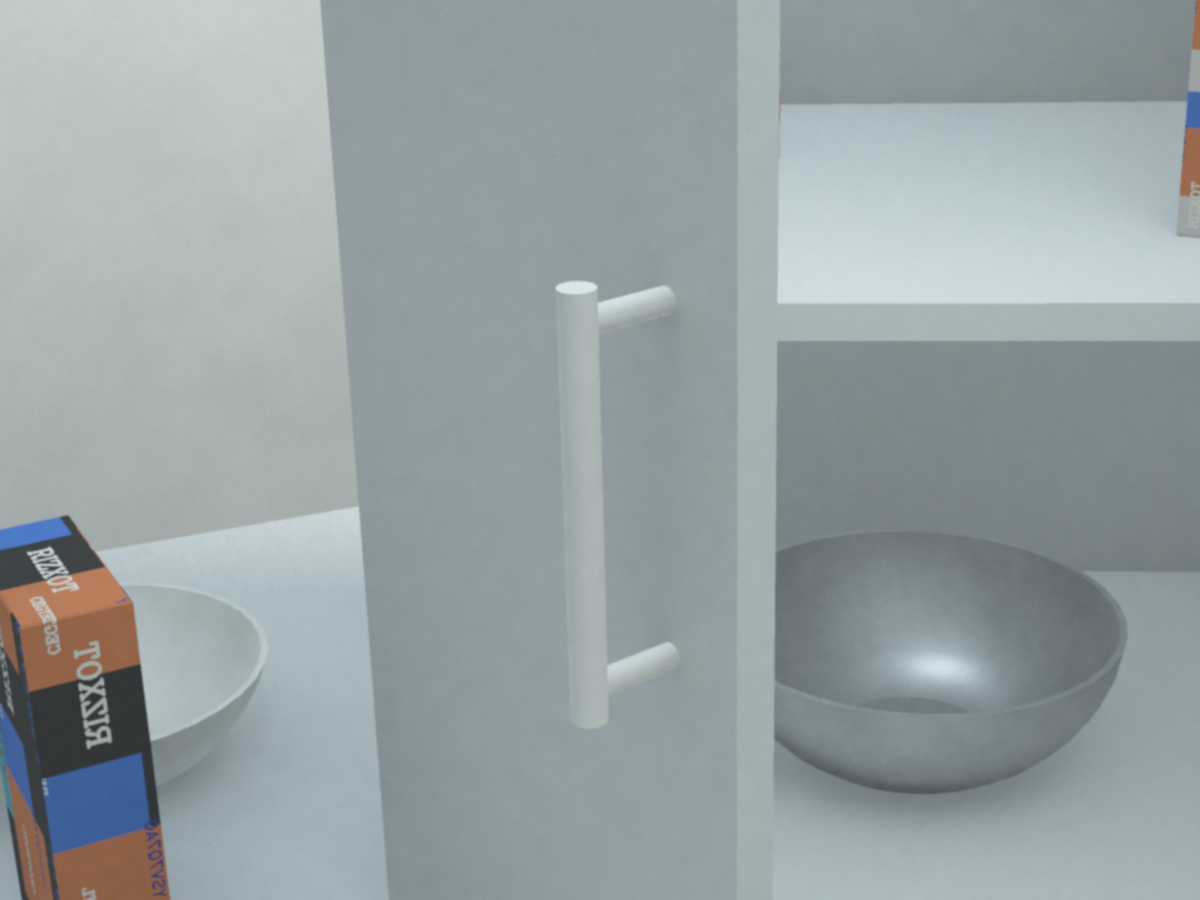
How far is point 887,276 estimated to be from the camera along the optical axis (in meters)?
0.72

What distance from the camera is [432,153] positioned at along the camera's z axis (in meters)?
0.62

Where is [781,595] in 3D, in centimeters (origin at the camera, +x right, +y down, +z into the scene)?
(8.4, 6.7, 93.8)

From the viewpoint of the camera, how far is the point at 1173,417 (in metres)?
1.02

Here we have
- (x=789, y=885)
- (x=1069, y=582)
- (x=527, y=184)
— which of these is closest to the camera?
(x=527, y=184)

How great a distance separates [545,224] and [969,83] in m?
0.44

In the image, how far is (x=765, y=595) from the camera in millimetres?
563

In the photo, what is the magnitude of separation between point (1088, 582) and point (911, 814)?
0.452 ft

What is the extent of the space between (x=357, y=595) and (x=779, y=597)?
10.06 inches

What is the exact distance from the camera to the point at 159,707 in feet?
3.15

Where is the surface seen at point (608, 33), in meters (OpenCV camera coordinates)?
(0.002, -0.110, 0.539)

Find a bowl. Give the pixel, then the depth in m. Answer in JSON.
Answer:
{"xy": [935, 657], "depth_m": 0.943}

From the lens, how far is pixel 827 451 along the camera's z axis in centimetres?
104.0

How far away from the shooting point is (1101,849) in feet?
2.68

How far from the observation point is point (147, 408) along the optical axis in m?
1.37

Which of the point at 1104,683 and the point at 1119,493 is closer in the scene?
the point at 1104,683

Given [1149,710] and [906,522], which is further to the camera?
[906,522]

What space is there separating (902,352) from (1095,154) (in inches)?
6.95
